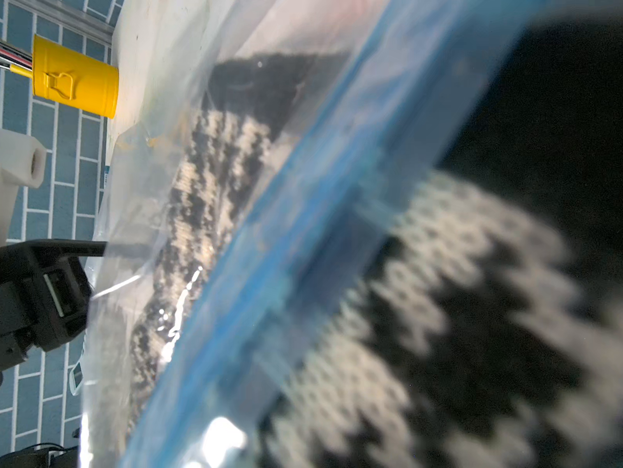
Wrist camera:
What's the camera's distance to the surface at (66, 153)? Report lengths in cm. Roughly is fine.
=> 55 cm
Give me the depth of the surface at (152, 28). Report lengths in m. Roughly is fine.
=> 0.32 m
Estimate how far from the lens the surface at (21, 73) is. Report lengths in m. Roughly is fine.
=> 0.42 m
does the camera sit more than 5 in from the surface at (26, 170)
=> yes
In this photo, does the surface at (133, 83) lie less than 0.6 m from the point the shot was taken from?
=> yes
